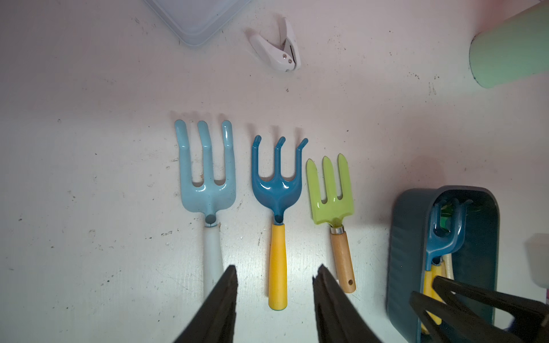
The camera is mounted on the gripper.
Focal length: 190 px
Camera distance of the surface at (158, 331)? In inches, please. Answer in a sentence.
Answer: The distance between the camera and the surface at (158, 331) comes out to 8.9 inches.
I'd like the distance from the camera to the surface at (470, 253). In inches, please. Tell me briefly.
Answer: The surface at (470, 253) sits 13.0 inches from the camera.
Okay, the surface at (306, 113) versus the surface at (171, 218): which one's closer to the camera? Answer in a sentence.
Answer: In the comparison between the surface at (306, 113) and the surface at (171, 218), the closer to the camera is the surface at (171, 218).
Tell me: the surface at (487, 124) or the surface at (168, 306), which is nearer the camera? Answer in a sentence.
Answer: Of the surface at (487, 124) and the surface at (168, 306), nearest the camera position is the surface at (168, 306).
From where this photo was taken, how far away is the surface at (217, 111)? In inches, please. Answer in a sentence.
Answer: From the viewpoint of this photo, the surface at (217, 111) is 9.6 inches away.
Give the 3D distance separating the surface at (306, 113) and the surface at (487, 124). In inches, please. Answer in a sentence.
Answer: The distance from the surface at (306, 113) to the surface at (487, 124) is 16.2 inches.
